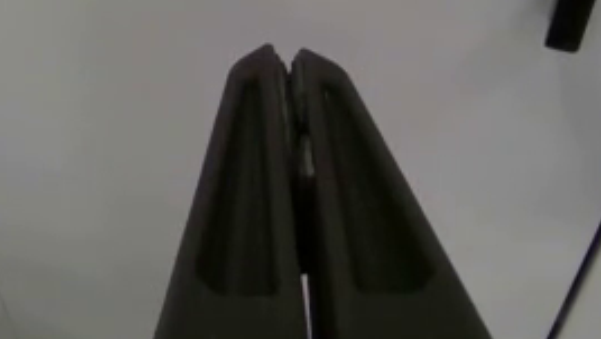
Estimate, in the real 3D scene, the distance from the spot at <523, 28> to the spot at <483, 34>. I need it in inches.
Around 0.6in

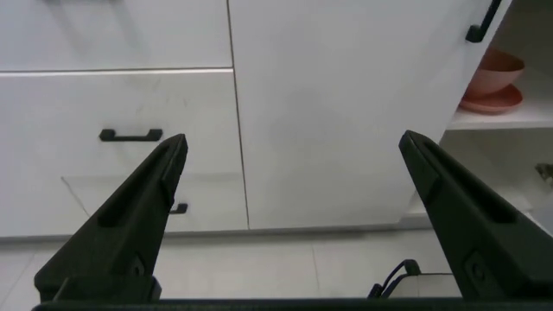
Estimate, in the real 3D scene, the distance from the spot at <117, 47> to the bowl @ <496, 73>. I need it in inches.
Around 26.4in

